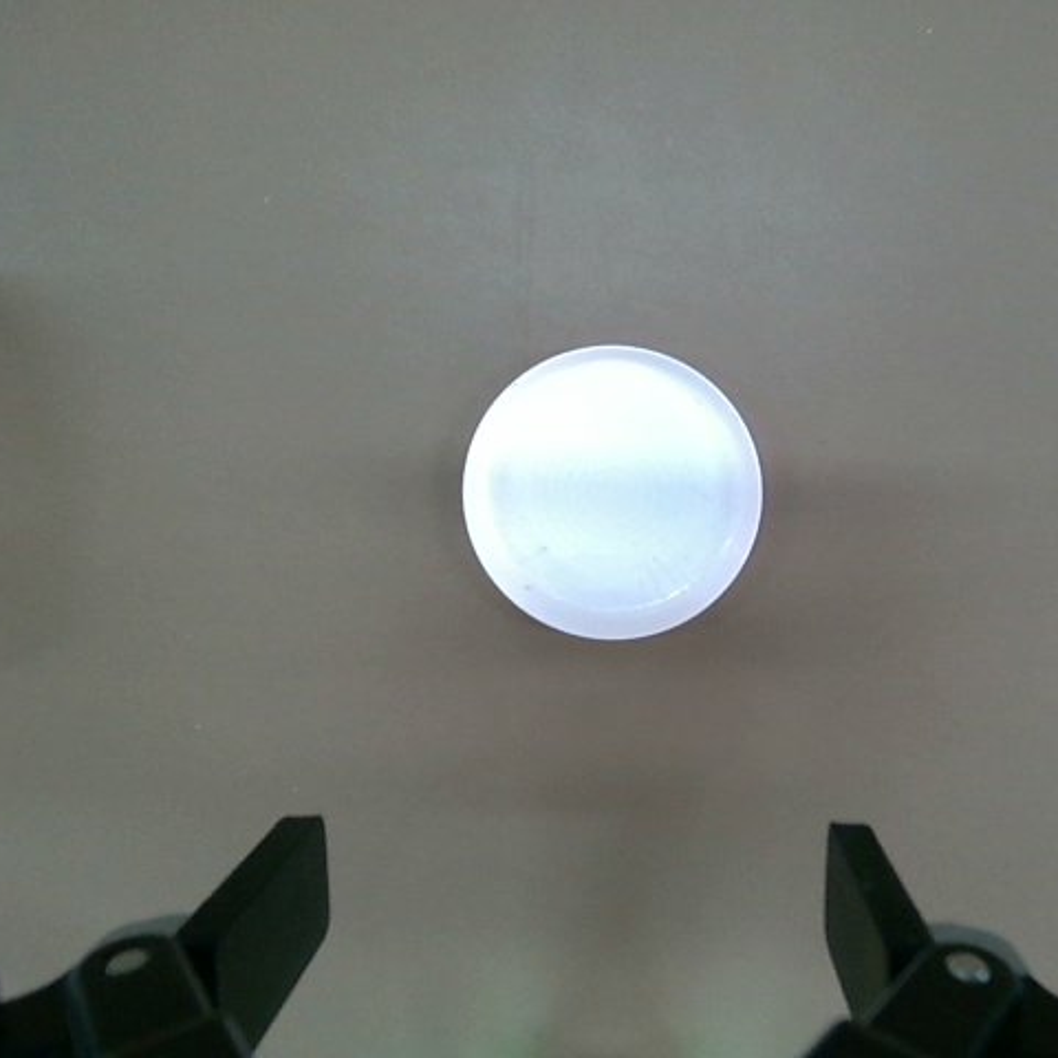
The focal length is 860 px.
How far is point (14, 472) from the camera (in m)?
0.54
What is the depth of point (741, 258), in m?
0.51
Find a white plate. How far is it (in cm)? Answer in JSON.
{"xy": [613, 474], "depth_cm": 54.0}
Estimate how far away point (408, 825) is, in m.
0.60
